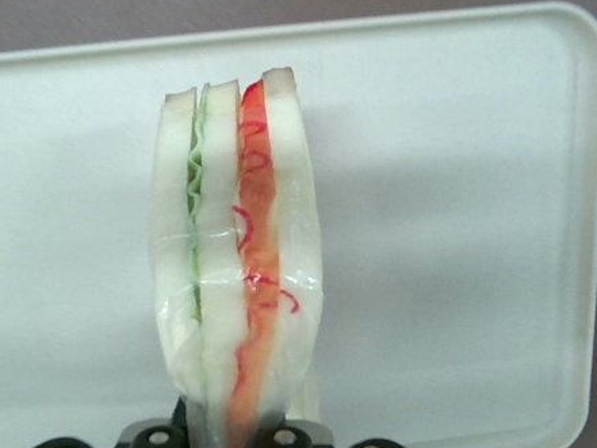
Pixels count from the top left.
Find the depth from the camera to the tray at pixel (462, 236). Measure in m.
The tray at pixel (462, 236) sits about 0.296 m away.

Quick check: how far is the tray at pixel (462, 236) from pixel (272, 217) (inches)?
My estimate is 7.2 in.

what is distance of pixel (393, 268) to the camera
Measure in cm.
Roughly 29.6 cm from the viewpoint.

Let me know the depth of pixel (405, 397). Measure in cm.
It's about 31.6 cm away.

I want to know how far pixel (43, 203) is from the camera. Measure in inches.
It's about 10.4 in away.

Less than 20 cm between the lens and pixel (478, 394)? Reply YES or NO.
NO

